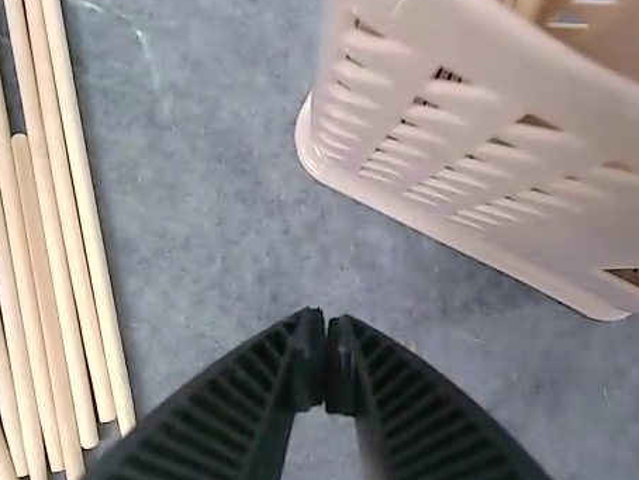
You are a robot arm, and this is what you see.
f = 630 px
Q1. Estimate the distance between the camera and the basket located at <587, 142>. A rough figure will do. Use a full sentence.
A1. By my estimate, the basket located at <587, 142> is 10 cm from the camera.

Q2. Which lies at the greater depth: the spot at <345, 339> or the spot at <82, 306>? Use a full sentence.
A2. Of the spot at <345, 339> and the spot at <82, 306>, the one with the larger depth is the spot at <82, 306>.

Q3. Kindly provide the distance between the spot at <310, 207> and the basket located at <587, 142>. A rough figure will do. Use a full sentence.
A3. The 3D distance between the spot at <310, 207> and the basket located at <587, 142> comes to 14 cm.

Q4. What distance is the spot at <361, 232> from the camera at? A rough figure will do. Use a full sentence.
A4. From the viewpoint of this photo, the spot at <361, 232> is 23 cm away.

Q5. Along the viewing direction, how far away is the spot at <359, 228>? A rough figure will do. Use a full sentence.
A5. The z-distance from the camera to the spot at <359, 228> is 23 cm.

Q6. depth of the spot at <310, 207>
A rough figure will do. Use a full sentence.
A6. The image puts the spot at <310, 207> at a depth of 23 cm.

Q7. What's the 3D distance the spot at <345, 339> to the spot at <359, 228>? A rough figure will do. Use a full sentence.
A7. Between the spot at <345, 339> and the spot at <359, 228>, the distance is 11 cm.

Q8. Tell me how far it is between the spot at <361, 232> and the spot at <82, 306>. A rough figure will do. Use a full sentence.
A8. As the crow flies, the spot at <361, 232> to the spot at <82, 306> is 10 cm.

